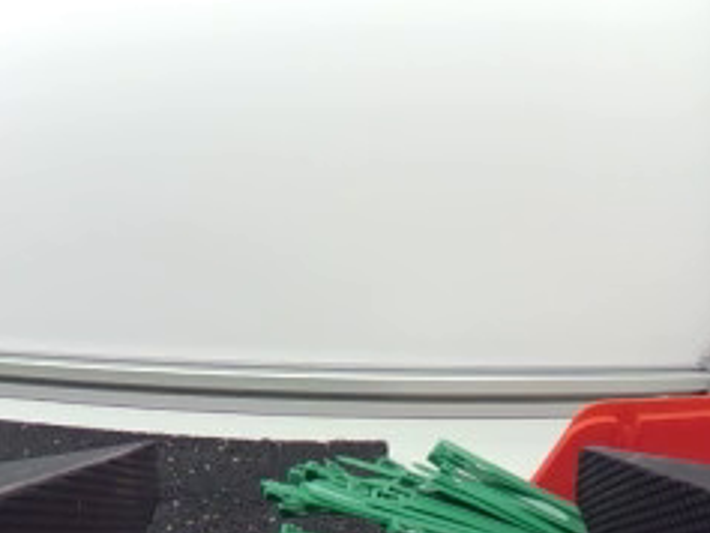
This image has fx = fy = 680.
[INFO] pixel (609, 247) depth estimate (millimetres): 614
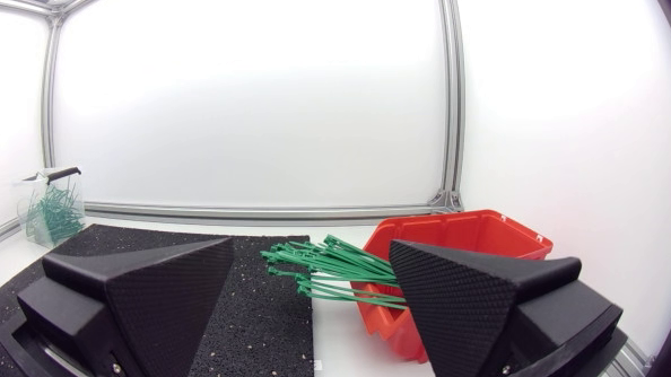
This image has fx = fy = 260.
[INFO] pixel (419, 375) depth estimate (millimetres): 209
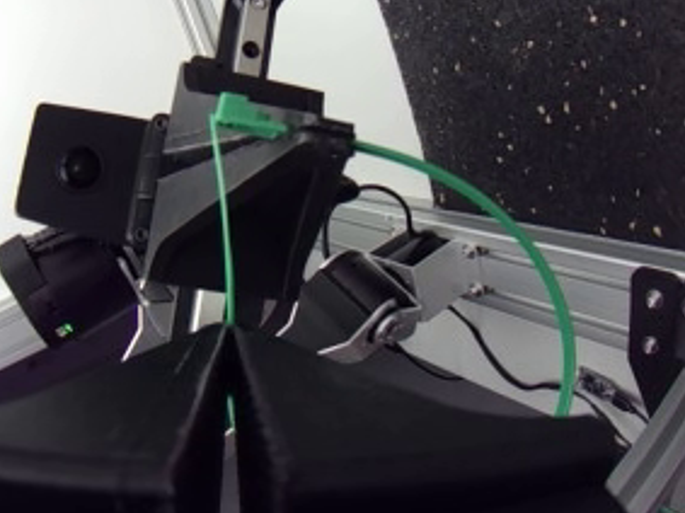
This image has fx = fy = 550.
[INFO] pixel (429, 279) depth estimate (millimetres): 479
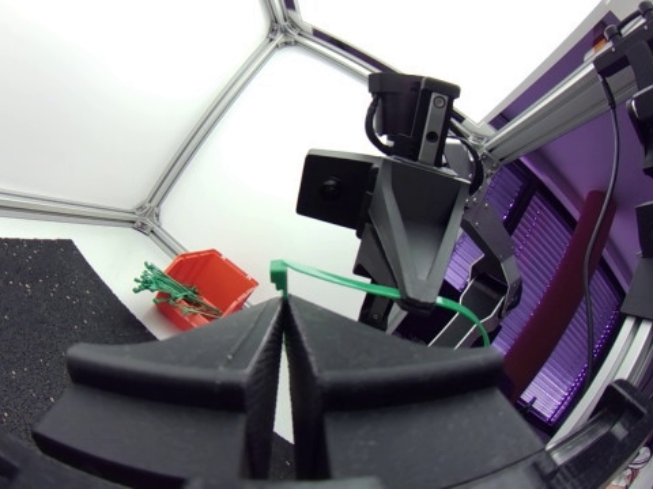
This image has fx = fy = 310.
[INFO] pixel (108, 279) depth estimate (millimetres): 480
